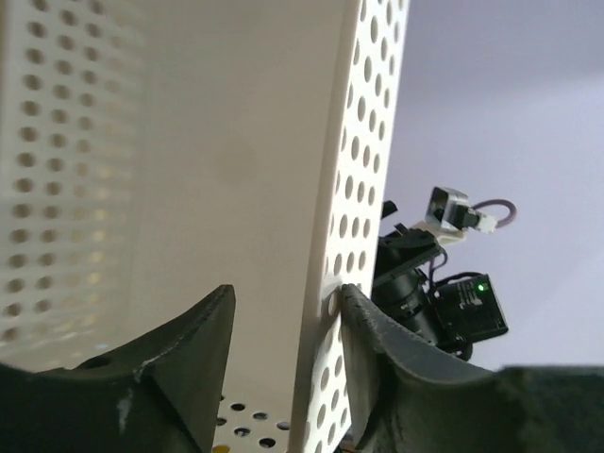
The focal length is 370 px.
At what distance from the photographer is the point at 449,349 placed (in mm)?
399

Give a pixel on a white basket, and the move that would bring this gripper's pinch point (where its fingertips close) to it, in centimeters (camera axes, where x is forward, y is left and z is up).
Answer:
(237,142), offset (6.8, 3.3, 7.6)

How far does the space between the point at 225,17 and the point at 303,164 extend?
0.102 meters

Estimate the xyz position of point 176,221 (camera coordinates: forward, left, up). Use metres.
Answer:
(0.233, 0.082, 0.005)

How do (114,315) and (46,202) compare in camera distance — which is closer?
(46,202)

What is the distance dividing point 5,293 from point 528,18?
3.132ft

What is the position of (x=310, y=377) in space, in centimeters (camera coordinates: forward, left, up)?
(13.0, -0.1, -5.2)

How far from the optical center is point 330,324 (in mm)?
140

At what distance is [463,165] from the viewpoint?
0.800 m

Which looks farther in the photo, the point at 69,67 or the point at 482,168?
the point at 482,168

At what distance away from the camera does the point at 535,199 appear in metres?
0.779

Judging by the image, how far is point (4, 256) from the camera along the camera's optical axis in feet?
0.635

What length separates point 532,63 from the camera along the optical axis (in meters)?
0.756

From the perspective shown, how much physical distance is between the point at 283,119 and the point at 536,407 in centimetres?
19.4

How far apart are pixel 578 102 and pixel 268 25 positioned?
0.804m

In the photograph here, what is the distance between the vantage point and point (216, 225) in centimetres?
22.1

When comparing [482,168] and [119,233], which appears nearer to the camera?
[119,233]

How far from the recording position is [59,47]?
0.673ft
